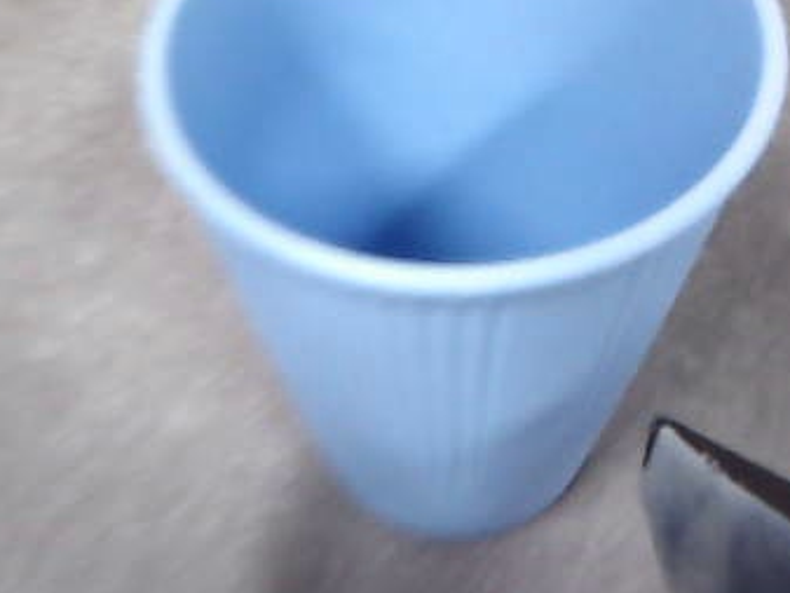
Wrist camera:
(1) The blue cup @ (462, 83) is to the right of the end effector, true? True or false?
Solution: True.
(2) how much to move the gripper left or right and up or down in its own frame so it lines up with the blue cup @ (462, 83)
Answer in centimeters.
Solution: Go 3.3 cm to the right and 3.0 cm up.
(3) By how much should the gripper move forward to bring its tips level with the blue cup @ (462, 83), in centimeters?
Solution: The blue cup @ (462, 83) is 7.1 cm ahead.
